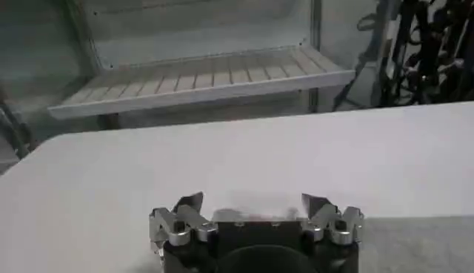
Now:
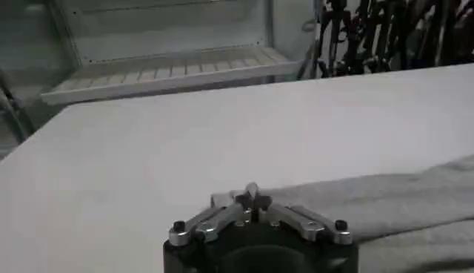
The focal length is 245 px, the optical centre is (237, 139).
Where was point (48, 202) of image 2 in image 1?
out of view
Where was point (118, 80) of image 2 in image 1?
[133, 92]
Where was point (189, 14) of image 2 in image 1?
[221, 12]
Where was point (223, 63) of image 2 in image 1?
[258, 71]
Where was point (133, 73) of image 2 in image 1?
[152, 82]
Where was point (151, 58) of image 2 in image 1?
[176, 63]
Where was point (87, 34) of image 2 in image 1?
[108, 37]
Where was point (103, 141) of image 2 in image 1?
[60, 219]
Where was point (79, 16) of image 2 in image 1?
[100, 17]
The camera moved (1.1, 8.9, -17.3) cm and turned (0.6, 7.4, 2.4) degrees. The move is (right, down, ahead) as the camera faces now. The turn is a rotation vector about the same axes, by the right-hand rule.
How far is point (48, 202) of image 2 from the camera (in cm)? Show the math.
Same point in image 1: out of view, so can't triangulate
Depth: about 28.0 cm
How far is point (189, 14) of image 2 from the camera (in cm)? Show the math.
Same point in image 1: (221, 12)
Lens distortion: small
Corrected for the turn = (221, 12) rotated by (-0.6, -7.4, -2.4) degrees = (184, 14)
Parallax in x = 184 - 189 = -5 px, too small to triangulate
Depth: about 111.2 cm
